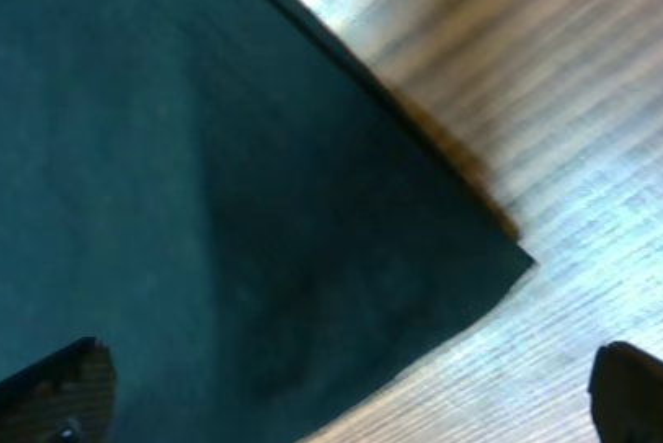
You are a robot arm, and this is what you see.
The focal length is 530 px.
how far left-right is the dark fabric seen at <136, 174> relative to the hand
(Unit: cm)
I'd say 5.7 cm to the left.

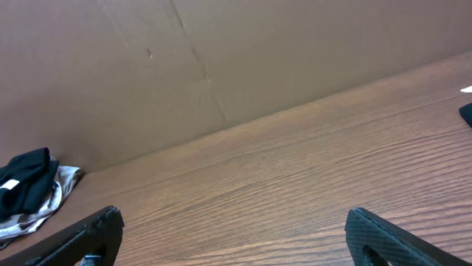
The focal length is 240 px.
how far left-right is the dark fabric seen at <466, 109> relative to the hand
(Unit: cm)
I'd say 34.8 cm to the right.

